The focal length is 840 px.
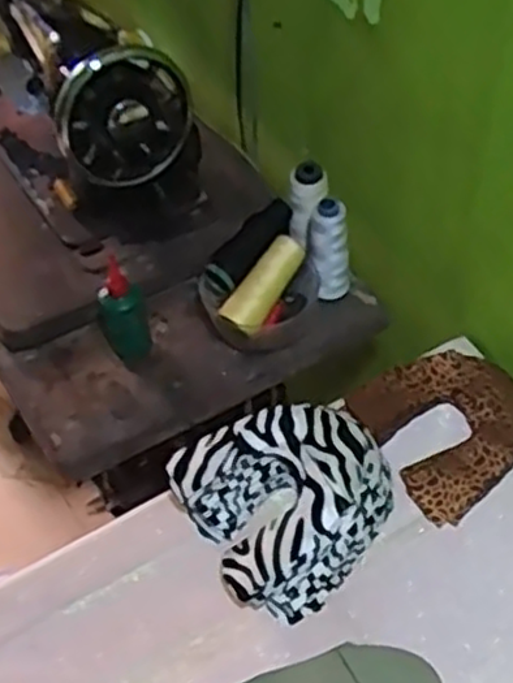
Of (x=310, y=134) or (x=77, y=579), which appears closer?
(x=77, y=579)

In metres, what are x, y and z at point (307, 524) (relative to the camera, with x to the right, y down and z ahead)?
(0.042, 0.152, 0.686)

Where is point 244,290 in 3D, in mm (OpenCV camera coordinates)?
(-11, -49, 885)

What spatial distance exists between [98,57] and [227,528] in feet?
1.439

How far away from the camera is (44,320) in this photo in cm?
93.3

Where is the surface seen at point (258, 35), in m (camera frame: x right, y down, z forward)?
(0.006, -0.333, 1.010)

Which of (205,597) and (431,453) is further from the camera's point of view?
(431,453)

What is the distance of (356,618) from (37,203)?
616 mm

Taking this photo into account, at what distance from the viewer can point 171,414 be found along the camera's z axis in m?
0.862

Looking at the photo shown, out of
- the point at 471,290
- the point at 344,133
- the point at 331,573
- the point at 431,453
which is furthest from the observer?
the point at 344,133

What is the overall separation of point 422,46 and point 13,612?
1.998 ft

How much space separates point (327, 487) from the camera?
0.696 meters

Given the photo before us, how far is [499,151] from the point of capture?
0.763 m

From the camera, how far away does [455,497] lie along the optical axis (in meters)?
0.747

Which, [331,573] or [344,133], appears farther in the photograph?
[344,133]

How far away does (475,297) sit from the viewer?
0.868m

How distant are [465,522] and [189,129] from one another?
0.492 meters

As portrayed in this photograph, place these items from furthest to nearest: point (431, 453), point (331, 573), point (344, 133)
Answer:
point (344, 133), point (431, 453), point (331, 573)

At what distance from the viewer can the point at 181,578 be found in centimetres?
72.1

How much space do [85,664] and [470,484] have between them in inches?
14.65

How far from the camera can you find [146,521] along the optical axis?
758 millimetres

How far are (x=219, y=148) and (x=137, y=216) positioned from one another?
17.3 cm

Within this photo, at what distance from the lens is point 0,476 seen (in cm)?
172.5
